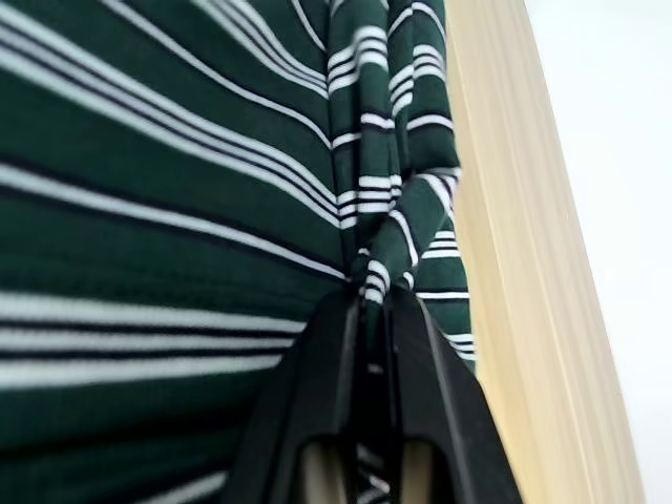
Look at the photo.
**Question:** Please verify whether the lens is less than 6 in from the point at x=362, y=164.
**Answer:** Yes.

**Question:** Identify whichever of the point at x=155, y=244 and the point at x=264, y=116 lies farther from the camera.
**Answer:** The point at x=264, y=116.

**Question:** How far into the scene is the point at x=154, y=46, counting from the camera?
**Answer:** 3.0 in.

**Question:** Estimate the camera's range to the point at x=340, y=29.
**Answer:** 4.6 in.

